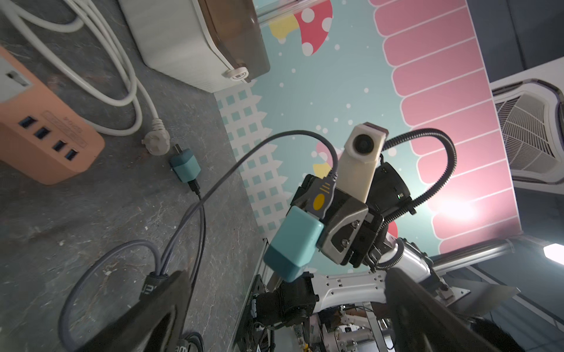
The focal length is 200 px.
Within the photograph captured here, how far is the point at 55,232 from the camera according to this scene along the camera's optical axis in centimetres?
16.1

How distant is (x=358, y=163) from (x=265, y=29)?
70.1 centimetres

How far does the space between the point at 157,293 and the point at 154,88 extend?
0.385 meters

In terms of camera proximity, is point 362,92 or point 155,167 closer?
point 155,167

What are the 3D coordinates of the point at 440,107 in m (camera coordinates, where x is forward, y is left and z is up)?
(0.692, -0.551, 0.210)

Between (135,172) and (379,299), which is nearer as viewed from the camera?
(135,172)

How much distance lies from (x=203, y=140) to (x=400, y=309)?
501mm

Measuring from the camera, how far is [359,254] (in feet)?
0.758

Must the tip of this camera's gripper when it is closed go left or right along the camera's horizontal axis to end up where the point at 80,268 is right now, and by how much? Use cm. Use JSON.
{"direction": "left", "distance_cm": 17.7}

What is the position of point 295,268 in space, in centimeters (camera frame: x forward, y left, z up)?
(13.8, -0.8, -6.4)

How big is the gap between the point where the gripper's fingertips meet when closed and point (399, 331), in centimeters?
5.0

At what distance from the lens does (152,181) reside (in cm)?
28.3

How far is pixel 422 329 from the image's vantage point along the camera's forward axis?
0.066 m

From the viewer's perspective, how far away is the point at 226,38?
0.340 m

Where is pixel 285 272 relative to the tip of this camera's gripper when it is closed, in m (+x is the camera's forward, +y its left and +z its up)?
(0.045, -0.001, -0.017)

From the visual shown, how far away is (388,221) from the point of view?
0.276 m

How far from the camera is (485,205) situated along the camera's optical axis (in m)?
0.712

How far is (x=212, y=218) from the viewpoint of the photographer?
1.387ft

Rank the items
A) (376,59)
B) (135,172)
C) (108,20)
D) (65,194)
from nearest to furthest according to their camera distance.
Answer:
1. (65,194)
2. (135,172)
3. (108,20)
4. (376,59)

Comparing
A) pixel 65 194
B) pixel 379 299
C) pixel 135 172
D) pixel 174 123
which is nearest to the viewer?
pixel 65 194

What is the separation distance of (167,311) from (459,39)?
39.43 inches

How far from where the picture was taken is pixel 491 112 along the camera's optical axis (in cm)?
68.3

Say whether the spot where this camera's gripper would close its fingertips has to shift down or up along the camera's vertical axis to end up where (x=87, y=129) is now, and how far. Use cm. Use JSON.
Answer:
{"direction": "up", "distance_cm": 8.6}

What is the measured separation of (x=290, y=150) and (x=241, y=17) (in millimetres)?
455

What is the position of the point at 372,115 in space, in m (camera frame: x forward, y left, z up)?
(0.710, -0.316, 0.187)

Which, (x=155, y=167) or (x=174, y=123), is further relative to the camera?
(x=174, y=123)

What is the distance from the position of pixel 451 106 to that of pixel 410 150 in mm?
198
